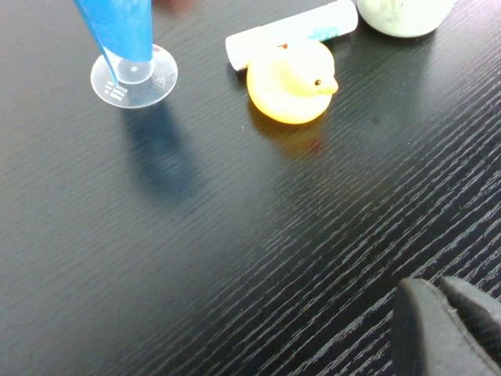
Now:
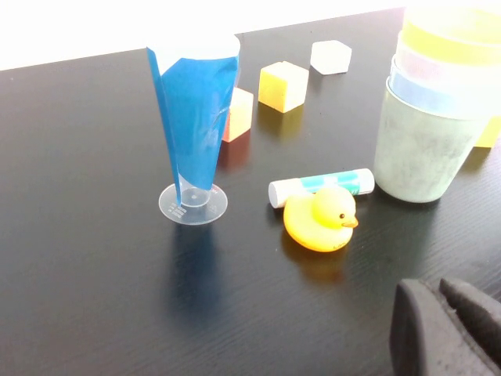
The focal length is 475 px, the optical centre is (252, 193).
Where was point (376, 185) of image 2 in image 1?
[361, 18]
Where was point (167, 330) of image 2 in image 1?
[126, 250]
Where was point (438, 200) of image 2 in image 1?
[435, 30]
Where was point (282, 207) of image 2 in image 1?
[245, 71]
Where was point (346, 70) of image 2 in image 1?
out of view
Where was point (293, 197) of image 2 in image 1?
[256, 60]
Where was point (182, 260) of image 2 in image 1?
[131, 157]
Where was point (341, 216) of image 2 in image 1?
[317, 83]
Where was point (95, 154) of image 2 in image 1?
[2, 21]
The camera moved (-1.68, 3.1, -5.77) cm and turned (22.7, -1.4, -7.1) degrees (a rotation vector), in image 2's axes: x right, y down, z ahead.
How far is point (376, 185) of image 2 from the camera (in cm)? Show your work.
Same point in image 1: (361, 18)
Lens distortion: small
With the camera's turn undone = (361, 18) rotated by (-22.7, 1.4, 7.1) degrees = (375, 227)
Disparity in y = 227 - 185 = 42 px
Pixels from centre = 227 - 193 = 34 px
Depth = (focal length * move down - pixels from centre * move ahead) / disparity = (475 * 3.1 - 34 * (-5.77)) / 42 = (1472.5 - (-196.18)) / 42 = 1668.68 / 42 = 39.7 cm
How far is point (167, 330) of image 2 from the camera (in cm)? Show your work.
Same point in image 1: (126, 250)
Lens distortion: small
With the camera's turn undone = (126, 250) rotated by (-22.7, 1.4, 7.1) degrees = (103, 442)
Disparity in y = 442 - 330 = 112 px
Pixels from centre = 442 - 193 = 249 px
Depth = (focal length * move down - pixels from centre * move ahead) / disparity = (475 * 3.1 - 249 * (-5.77)) / 112 = (1472.5 - (-1436.73)) / 112 = 2909.23 / 112 = 26.0 cm
